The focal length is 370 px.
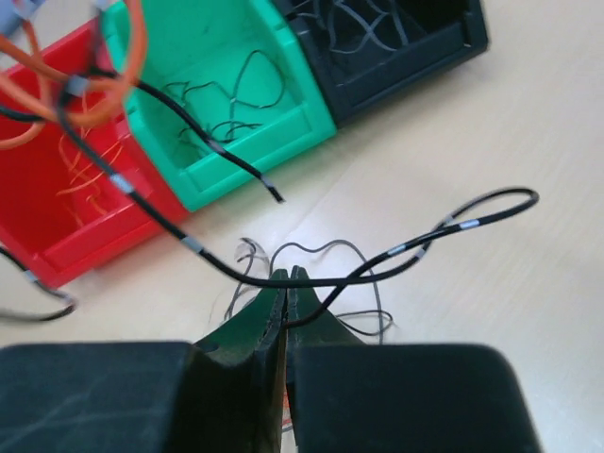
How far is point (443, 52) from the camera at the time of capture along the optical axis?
0.827 feet

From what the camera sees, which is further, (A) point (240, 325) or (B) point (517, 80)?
(B) point (517, 80)

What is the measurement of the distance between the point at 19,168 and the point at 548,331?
384 mm

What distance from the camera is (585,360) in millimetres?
196

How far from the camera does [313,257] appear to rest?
25.9 cm

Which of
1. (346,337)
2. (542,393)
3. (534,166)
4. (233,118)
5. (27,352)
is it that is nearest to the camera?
(27,352)

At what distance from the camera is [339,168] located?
0.280 metres

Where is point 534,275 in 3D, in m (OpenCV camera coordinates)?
(0.136, 0.027, 0.218)

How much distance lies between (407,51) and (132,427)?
0.272 metres

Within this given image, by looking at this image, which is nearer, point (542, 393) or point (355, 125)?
point (542, 393)

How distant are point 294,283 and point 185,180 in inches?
6.35

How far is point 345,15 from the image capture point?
13.17 inches

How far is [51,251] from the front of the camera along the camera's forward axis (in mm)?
262

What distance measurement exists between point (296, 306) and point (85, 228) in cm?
22.3

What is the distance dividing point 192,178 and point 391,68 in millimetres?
155

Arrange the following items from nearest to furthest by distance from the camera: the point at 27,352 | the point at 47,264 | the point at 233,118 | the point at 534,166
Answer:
the point at 27,352 < the point at 534,166 < the point at 47,264 < the point at 233,118

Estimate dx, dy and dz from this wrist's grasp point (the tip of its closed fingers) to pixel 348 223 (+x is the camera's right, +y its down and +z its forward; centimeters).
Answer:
(3.7, -2.3, 11.3)

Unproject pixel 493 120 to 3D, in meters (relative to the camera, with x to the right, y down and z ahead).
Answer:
(0.134, -0.077, 0.262)

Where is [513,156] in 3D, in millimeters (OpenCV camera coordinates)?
(141, -49, 248)

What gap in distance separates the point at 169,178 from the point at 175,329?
0.350 ft

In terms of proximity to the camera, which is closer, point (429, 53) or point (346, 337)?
point (346, 337)

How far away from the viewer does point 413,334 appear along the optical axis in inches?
8.79

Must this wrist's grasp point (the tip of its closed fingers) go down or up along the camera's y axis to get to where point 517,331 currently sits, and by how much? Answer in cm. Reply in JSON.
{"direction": "down", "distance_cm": 3.9}

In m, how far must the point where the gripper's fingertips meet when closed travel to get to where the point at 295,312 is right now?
0.053

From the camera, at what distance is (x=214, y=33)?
0.343m

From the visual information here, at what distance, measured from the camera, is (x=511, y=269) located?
0.730ft

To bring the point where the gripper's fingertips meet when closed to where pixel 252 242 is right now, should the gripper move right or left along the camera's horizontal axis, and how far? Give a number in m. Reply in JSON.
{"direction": "left", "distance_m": 0.033}
